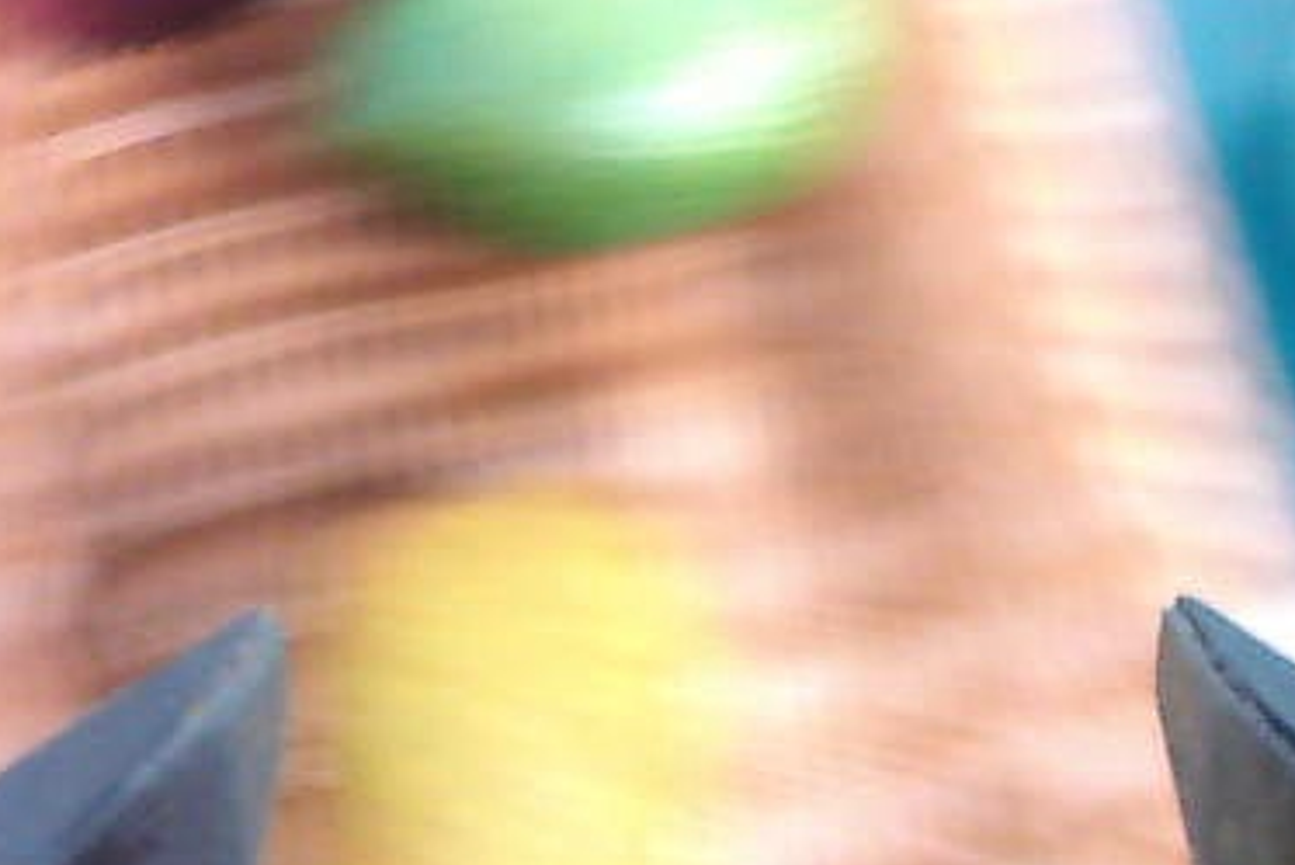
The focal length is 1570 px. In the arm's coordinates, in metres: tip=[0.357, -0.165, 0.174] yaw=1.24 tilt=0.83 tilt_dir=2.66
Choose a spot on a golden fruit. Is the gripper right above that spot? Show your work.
Golden fruit: at (522, 741)
Spot straight below the gripper: (622, 819)
Gap right in the image ≈ -0.015 m
Gap up in the image ≈ 0.009 m
Image right, in the arm's axes = (cos(yaw), sin(yaw)) = (cos(1.24), sin(1.24)) = (0.325, 0.946)
Image up, in the arm's axes = (-sin(yaw), cos(yaw)) = (-0.946, 0.325)
Move = gap right * image right + gap up * image up = -0.015 * (0.325, 0.946) + 0.009 * (-0.946, 0.325) = (-0.013, -0.011) m
New position = tip + move = (0.357, -0.165) + (-0.013, -0.011) = (0.344, -0.176) m
Distance to move = sqrt((-0.013)^2 + (-0.011)^2) = 0.017 m
Lined up (within 0.02 m)? 0.017 < 0.02, so yes
